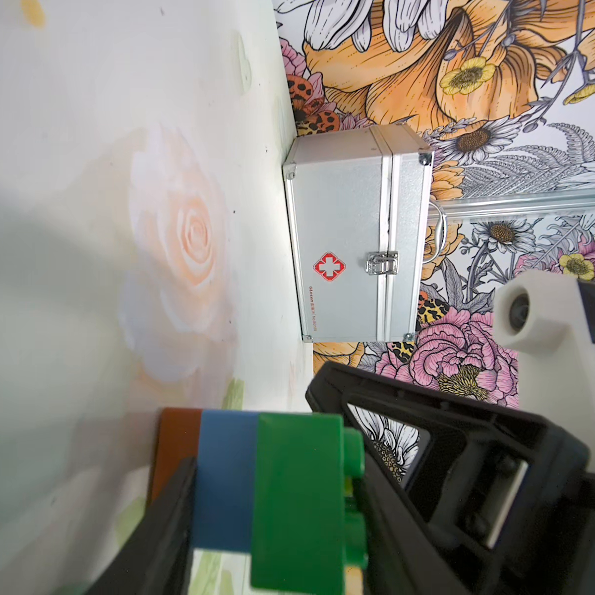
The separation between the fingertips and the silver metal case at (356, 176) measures 334 mm.
